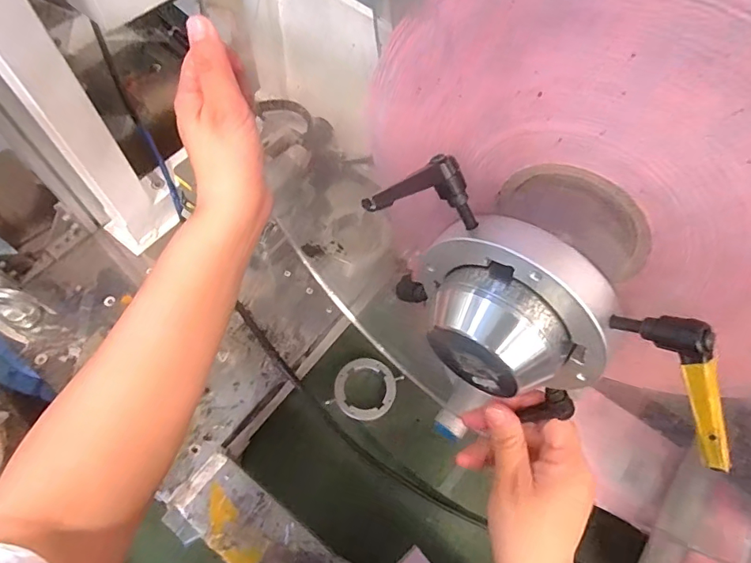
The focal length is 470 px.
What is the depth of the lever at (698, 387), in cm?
18.3
